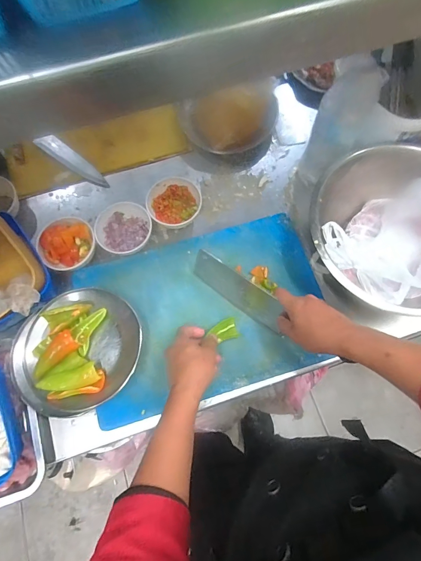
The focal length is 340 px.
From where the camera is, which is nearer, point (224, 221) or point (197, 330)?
point (197, 330)

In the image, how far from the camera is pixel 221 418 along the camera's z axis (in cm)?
86.7

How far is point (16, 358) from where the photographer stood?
1.854 ft

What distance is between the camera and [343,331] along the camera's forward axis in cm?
45.1

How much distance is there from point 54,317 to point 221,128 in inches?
20.22

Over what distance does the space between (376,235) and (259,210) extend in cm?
23.3

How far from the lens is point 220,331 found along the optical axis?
1.989 feet

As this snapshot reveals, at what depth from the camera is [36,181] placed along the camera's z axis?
0.726 metres

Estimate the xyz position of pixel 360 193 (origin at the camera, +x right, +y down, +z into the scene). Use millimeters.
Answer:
(313, -181, 702)

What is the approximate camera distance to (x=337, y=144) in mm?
604

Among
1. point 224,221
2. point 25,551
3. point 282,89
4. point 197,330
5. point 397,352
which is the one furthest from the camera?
point 25,551

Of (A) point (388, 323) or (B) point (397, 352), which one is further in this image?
(A) point (388, 323)

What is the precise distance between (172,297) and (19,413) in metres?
0.322

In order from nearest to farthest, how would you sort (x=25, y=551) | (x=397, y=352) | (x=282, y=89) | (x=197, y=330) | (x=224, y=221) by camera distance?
1. (x=397, y=352)
2. (x=197, y=330)
3. (x=224, y=221)
4. (x=282, y=89)
5. (x=25, y=551)

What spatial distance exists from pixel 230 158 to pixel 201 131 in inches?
3.45

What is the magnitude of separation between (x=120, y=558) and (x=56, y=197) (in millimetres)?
646

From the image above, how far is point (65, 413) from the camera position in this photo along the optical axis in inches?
21.96

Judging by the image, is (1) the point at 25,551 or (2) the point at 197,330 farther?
(1) the point at 25,551

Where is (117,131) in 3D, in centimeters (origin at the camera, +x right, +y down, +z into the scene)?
(-20.2, -32.4, 73.1)

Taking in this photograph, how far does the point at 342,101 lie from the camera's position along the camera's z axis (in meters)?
0.527

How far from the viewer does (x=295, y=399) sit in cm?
69.7

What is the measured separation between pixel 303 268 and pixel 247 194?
0.202 m

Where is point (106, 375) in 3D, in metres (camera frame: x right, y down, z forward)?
(-0.178, 0.162, 0.573)
